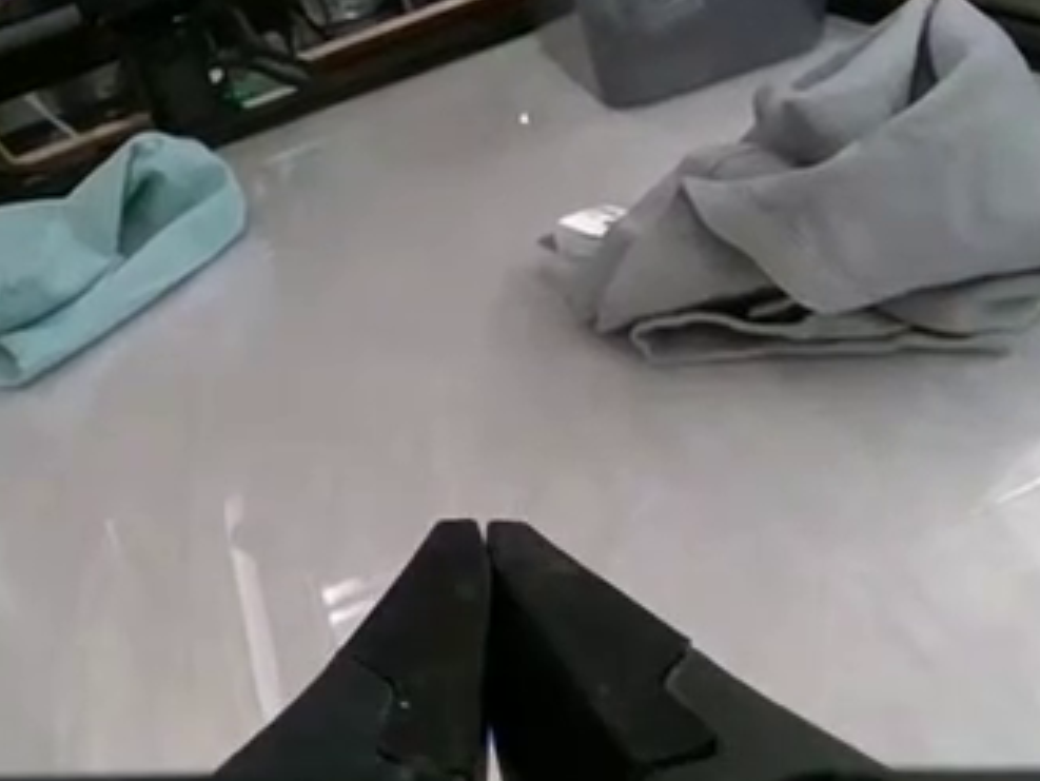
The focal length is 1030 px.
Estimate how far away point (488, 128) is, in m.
0.60
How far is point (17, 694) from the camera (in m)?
0.31
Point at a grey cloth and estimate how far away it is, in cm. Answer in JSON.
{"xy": [870, 232], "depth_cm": 28.8}
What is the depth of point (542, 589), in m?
0.09
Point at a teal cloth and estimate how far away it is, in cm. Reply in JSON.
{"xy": [7, 276], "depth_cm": 51.4}
